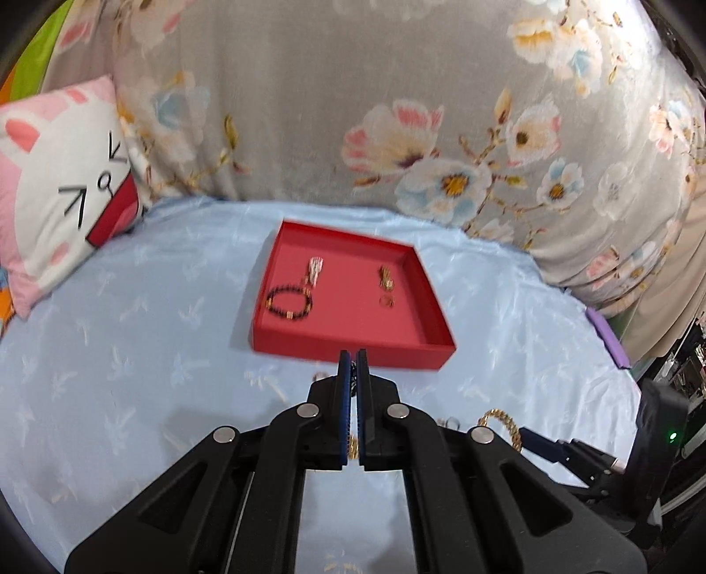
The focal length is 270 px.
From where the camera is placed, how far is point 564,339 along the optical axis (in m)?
0.497

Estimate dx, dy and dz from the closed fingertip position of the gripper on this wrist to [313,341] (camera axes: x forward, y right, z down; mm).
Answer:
(149, -41, 23)

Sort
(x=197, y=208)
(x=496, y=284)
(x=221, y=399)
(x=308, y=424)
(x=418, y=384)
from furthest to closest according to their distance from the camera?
(x=496, y=284), (x=197, y=208), (x=418, y=384), (x=221, y=399), (x=308, y=424)

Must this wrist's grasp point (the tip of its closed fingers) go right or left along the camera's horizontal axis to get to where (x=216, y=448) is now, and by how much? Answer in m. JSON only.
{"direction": "left", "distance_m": 0.038}

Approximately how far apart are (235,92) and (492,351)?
62.1 centimetres

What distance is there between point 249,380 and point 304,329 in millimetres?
101

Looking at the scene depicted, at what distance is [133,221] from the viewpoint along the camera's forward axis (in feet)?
1.375

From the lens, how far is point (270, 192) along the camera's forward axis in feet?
1.725

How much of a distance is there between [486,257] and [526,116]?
1.165 ft

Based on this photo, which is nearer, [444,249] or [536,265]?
[444,249]

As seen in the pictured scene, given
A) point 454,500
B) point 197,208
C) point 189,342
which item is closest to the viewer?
point 454,500

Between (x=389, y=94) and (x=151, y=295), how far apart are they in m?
0.499

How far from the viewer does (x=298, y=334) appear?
0.272 meters

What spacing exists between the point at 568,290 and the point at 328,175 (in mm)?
852

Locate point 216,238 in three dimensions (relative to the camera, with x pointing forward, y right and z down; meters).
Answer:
(0.412, -0.230, -0.081)

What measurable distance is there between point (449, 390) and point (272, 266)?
0.978 feet

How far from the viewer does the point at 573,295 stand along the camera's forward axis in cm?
71.8

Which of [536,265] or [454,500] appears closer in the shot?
[454,500]

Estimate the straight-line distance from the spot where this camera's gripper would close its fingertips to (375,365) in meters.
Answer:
0.199

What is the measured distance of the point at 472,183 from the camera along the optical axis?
54.7 centimetres

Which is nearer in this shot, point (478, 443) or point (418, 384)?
point (478, 443)

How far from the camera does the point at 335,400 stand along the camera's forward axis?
8.6cm

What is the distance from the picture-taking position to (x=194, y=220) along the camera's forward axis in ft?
1.387

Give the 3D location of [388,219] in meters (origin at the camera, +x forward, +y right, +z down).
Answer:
(0.592, 0.080, -0.149)

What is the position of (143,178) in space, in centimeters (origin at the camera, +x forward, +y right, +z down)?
(41.5, -44.5, -22.9)

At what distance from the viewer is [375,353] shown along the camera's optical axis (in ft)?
0.989

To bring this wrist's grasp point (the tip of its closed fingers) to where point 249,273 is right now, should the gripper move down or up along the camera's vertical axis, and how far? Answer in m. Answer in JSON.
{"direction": "up", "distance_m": 0.054}
